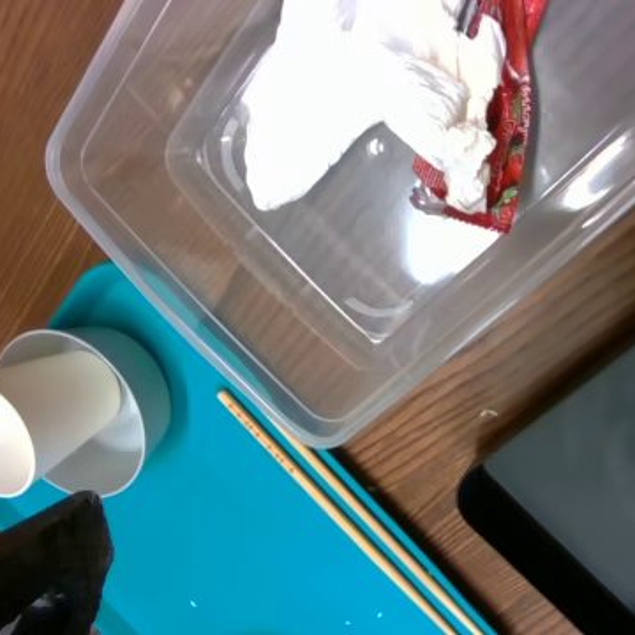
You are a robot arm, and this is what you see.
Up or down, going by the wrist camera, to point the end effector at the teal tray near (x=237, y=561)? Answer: Down.
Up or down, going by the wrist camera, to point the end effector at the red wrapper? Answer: Up.
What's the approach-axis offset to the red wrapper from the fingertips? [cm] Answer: About 20 centimeters.
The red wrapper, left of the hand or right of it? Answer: Right.
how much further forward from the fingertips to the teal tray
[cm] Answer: About 24 centimeters.
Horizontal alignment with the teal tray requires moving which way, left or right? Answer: Left.
